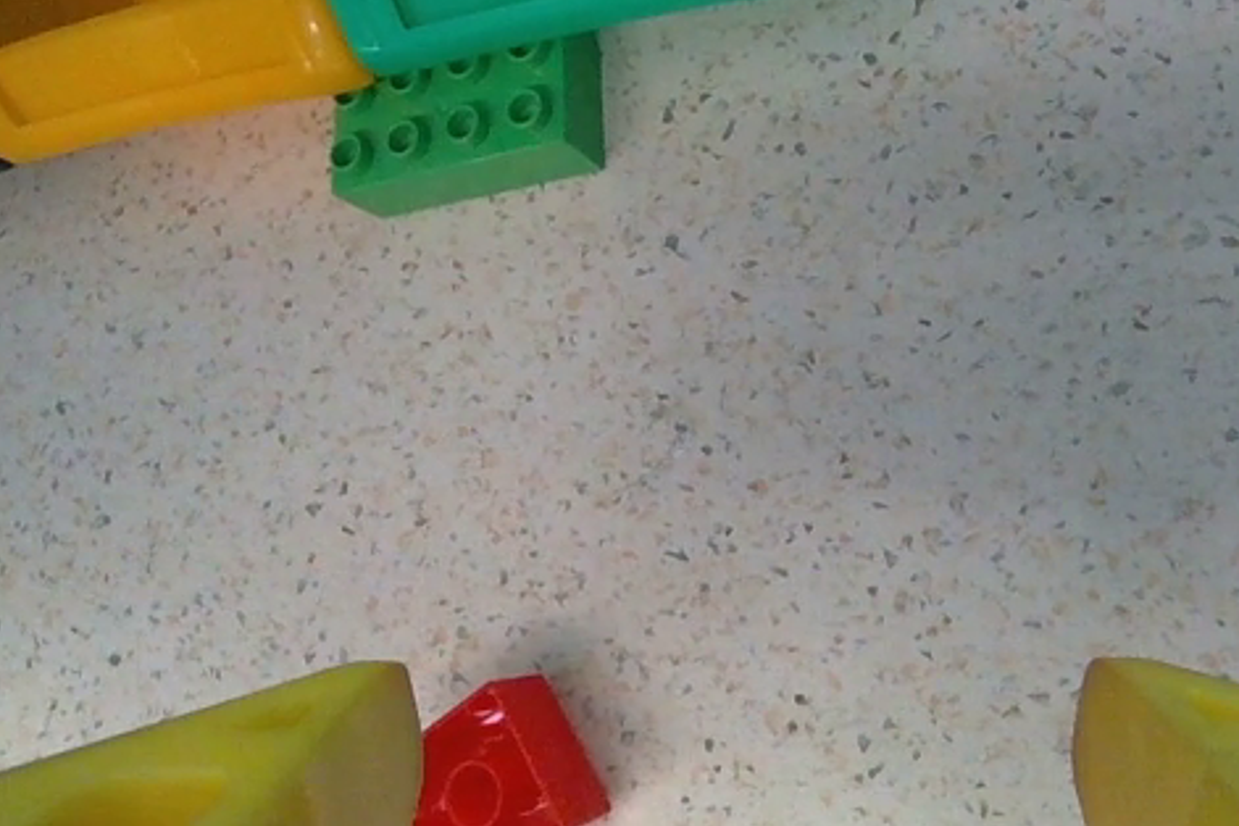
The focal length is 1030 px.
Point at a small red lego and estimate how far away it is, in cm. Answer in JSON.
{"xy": [506, 785], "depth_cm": 19.4}
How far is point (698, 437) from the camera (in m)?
0.220
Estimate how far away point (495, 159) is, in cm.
23.1
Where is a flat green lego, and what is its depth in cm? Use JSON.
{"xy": [469, 122], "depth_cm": 23.2}
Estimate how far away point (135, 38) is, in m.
0.243
